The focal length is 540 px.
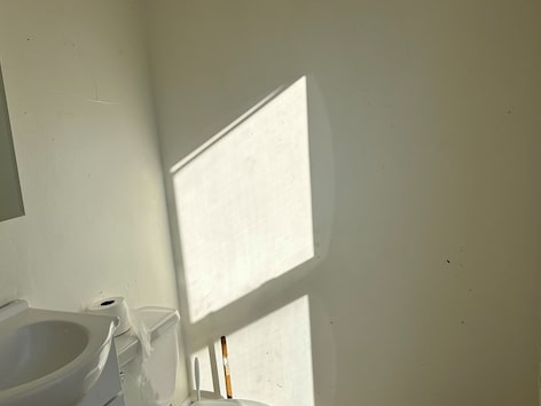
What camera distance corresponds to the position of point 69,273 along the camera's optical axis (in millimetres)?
1730

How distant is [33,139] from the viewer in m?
1.60

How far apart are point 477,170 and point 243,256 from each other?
0.91 meters

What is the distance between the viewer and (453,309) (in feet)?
6.16

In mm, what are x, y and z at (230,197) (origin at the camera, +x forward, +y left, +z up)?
(2079, 151, 19)

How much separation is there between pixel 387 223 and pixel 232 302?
712 mm

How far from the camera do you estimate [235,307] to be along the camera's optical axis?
2175 mm

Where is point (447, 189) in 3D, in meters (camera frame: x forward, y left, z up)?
(1.80, -0.58, 0.04)

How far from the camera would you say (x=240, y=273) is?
214 cm

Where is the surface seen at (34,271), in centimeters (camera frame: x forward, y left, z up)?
(161, 70, -20)

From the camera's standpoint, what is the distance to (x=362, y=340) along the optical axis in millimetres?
2023

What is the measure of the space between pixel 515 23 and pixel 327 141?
673 mm

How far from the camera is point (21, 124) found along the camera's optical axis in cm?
156

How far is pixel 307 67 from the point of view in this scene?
1.89m

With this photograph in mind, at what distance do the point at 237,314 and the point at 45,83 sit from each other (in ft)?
3.65

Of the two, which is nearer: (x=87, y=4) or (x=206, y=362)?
(x=87, y=4)

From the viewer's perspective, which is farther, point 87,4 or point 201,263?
point 201,263

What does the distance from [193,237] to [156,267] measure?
0.19m

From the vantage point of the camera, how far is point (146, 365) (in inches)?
68.7

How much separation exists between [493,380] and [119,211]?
4.74 feet

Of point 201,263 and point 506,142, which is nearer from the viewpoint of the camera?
point 506,142
